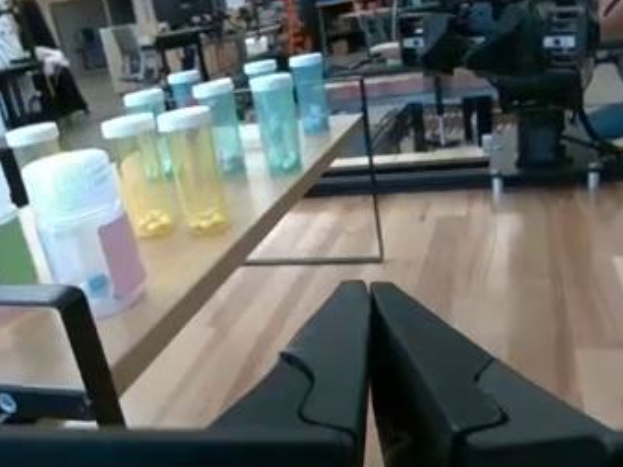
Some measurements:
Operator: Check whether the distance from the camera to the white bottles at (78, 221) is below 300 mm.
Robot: Yes
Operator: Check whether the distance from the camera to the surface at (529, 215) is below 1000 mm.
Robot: Yes
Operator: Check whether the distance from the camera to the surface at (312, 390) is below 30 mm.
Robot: No
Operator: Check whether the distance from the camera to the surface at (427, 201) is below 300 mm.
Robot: No
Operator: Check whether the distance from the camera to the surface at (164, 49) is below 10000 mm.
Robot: Yes
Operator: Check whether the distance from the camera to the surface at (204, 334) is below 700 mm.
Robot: Yes
